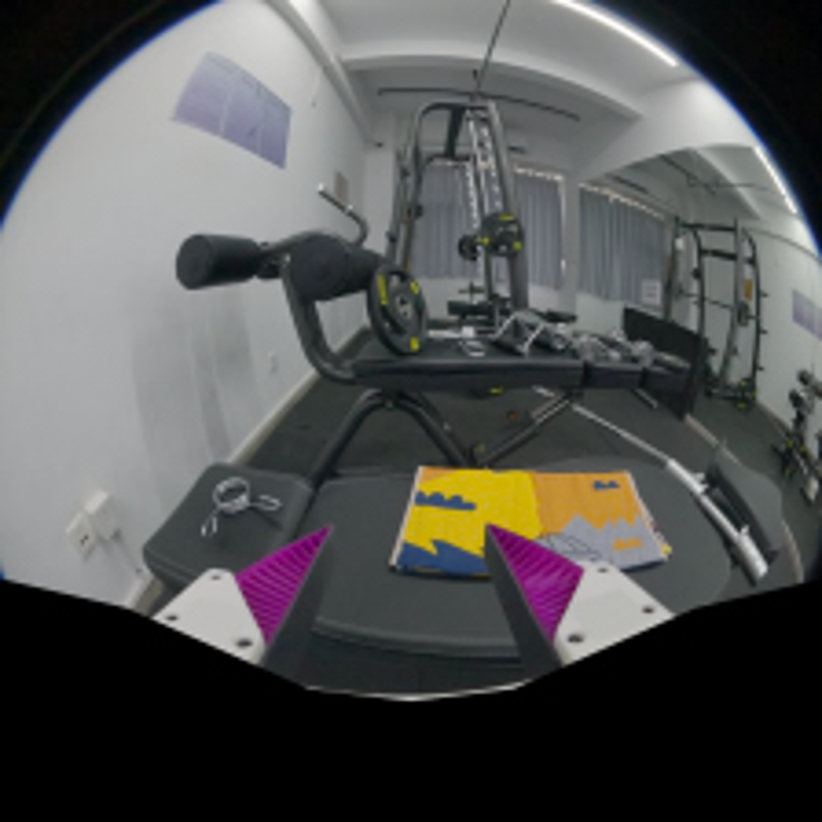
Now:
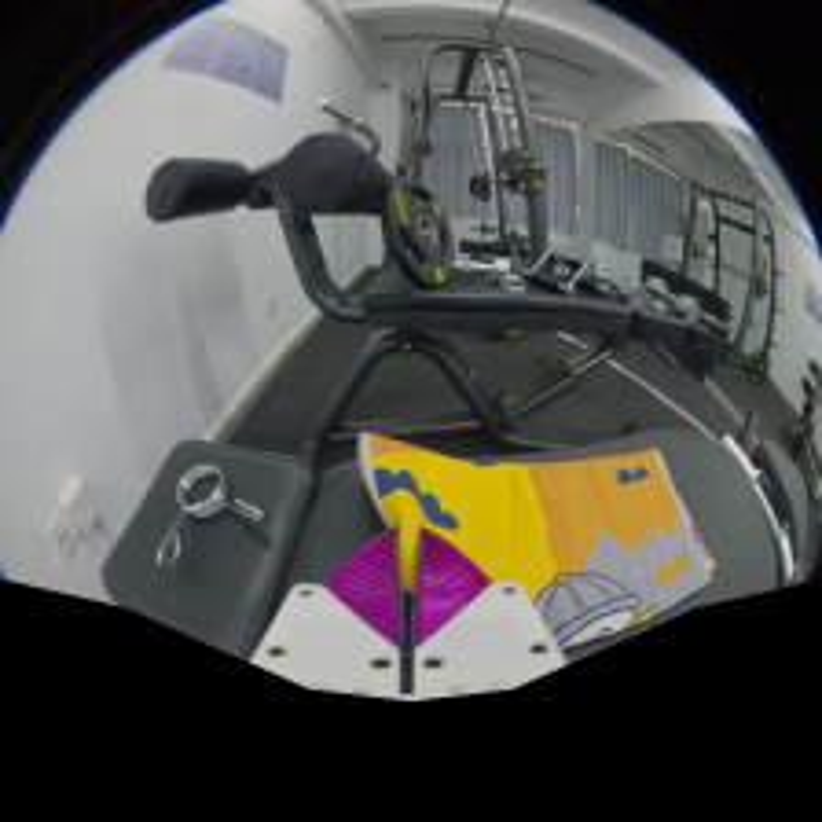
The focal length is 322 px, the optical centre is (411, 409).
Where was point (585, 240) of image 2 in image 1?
[570, 293]
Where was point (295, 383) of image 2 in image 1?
[294, 435]
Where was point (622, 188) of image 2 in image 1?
[606, 237]
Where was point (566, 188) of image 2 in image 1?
[552, 243]
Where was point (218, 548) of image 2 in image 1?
[244, 530]
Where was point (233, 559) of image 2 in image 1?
[255, 536]
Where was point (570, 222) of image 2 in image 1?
[556, 276]
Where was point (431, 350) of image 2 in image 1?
[410, 407]
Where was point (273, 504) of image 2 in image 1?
[284, 504]
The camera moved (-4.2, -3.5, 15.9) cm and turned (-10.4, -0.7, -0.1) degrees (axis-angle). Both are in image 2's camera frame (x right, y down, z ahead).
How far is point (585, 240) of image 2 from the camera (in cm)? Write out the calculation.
Same point in image 1: (570, 293)
Lens distortion: too large to triangulate
Depth by eye ~ 371.2 cm
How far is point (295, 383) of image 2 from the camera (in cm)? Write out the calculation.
Same point in image 1: (294, 435)
Lens distortion: small
With the camera's turn undone = (294, 435) rotated by (10.4, 0.7, 0.1) degrees = (298, 376)
Shift in y = 376 - 383 = -7 px, too small to triangulate
Depth by eye ~ 147.1 cm
